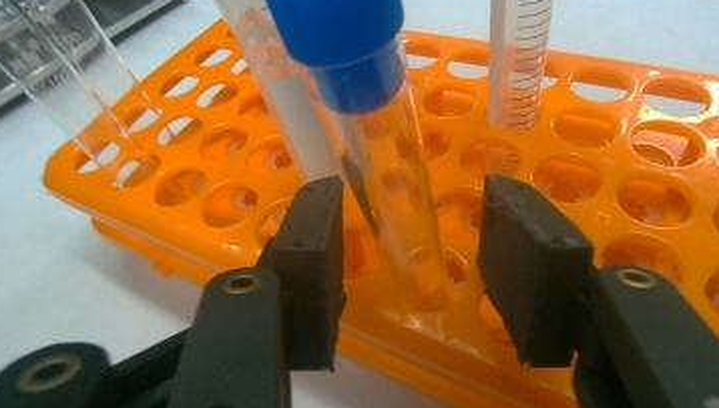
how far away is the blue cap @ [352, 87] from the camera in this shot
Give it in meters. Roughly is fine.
0.07 m
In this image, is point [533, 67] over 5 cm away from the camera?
Yes
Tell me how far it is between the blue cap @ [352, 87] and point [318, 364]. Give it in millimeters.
48 mm
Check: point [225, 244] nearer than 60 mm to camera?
No
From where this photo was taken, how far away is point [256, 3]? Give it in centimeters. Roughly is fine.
9 cm
